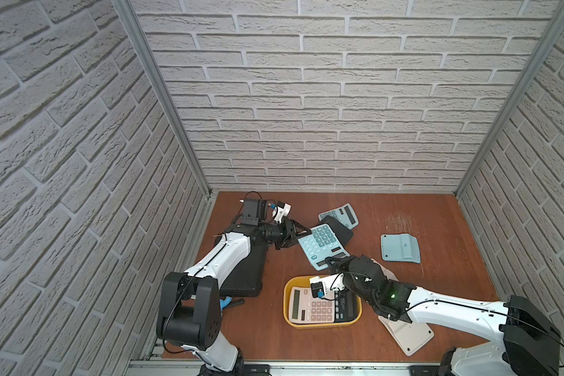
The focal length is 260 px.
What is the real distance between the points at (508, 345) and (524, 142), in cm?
74.6
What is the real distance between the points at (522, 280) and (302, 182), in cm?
91.5
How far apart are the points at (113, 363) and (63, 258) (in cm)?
34.0
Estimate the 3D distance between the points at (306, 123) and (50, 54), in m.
0.682
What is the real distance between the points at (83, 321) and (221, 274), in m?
0.391
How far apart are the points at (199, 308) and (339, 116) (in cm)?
80.2
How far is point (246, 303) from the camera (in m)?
0.903
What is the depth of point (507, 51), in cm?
81.2
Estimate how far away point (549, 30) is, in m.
0.750
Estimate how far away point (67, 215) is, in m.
0.568
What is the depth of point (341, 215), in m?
1.115
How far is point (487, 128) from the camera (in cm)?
101.0
